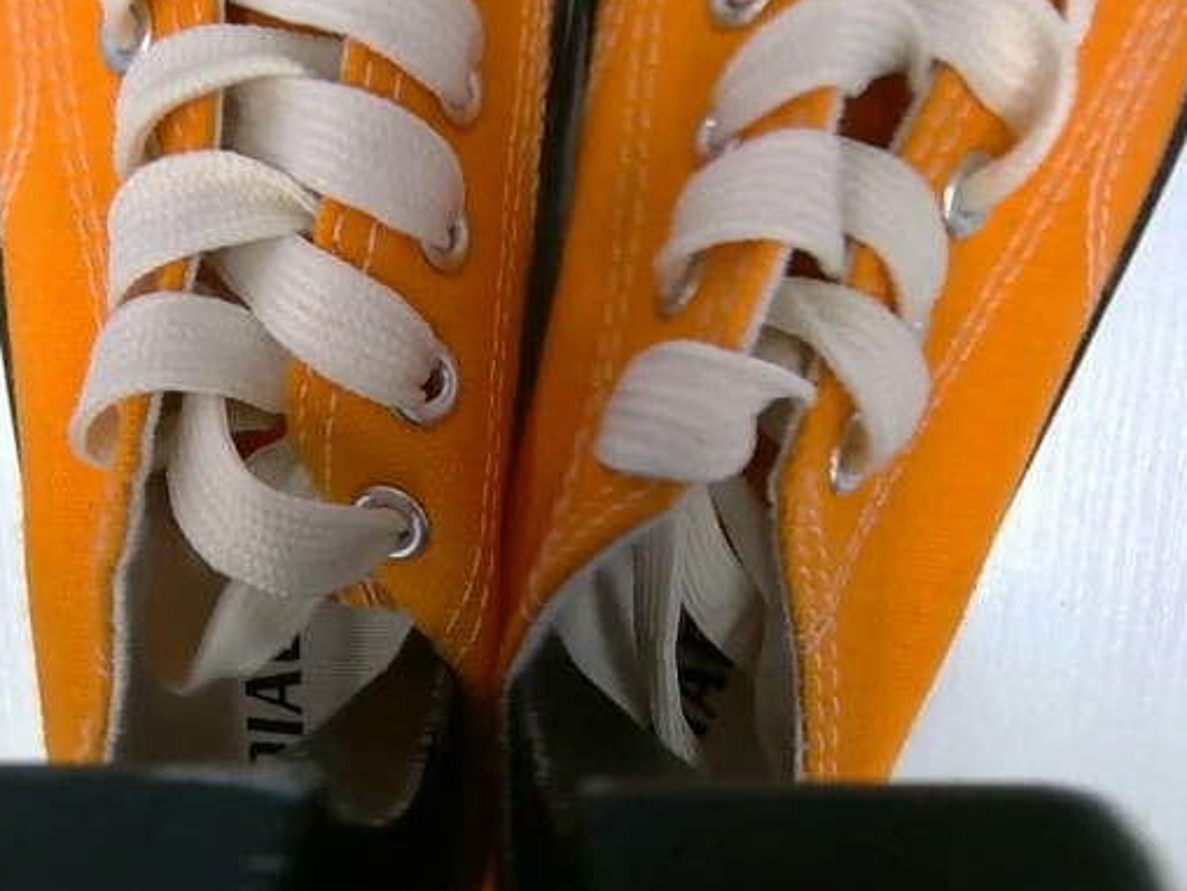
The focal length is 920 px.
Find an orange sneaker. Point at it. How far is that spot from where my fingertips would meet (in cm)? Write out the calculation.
Where the fingertips would meet: at (486, 619), depth ≈ 14.9 cm
Orange sneaker: at (870, 171), depth ≈ 9.5 cm
Ahead = object depth - fingertip depth = 9.5 - 14.9 = -5.4 cm
Right of the fingertips ≈ 4.1 cm
Down from the fingertips ≈ -5.3 cm
Distance = √(ahead² + right² + down²) = √((-5.4)² + 4.1² + (-5.3)²) = 8.6 cm
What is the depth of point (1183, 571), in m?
0.158
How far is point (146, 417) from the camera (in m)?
0.097
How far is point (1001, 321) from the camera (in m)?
0.104
